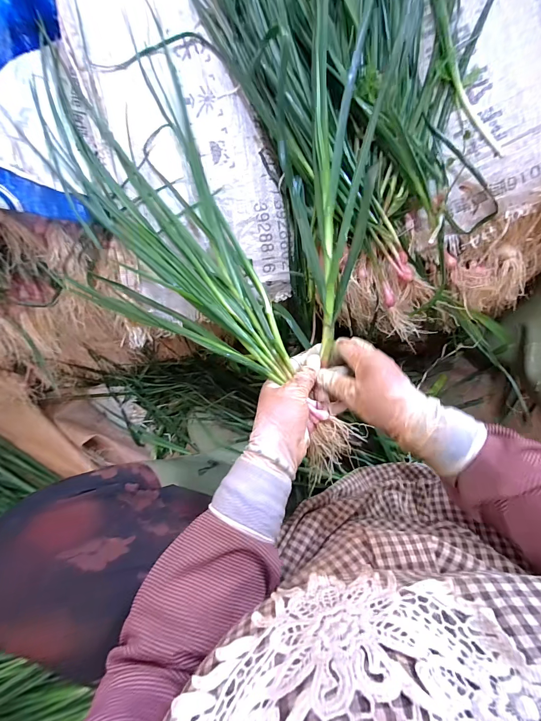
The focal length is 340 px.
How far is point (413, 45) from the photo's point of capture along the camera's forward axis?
0.402 metres

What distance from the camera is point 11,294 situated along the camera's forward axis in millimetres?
436

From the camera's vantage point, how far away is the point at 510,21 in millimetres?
369

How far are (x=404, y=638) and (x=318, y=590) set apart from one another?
0.064m

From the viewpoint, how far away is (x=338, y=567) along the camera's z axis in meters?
0.269

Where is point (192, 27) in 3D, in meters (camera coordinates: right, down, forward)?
(-0.098, -0.418, 0.422)

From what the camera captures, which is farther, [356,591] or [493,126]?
[493,126]

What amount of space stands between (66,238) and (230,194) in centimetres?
20.7

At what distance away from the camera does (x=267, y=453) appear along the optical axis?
0.297m

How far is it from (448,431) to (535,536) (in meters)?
0.098

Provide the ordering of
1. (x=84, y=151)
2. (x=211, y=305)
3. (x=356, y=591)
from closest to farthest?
(x=356, y=591)
(x=211, y=305)
(x=84, y=151)

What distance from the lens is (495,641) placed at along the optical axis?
15.9cm

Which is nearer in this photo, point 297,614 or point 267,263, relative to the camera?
point 297,614

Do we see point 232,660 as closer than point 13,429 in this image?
Yes

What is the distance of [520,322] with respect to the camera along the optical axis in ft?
1.698

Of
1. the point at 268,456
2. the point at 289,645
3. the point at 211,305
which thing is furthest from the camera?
the point at 211,305

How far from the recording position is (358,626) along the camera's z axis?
172 millimetres

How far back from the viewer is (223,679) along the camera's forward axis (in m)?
0.171

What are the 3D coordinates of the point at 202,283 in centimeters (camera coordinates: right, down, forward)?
(-7.5, -8.5, 37.1)

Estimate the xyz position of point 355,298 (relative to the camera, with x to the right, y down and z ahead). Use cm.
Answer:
(11.1, -8.1, 43.8)

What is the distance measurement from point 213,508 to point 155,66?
0.521 metres

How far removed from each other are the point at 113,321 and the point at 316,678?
0.452 metres

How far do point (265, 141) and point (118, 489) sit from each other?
0.447 m
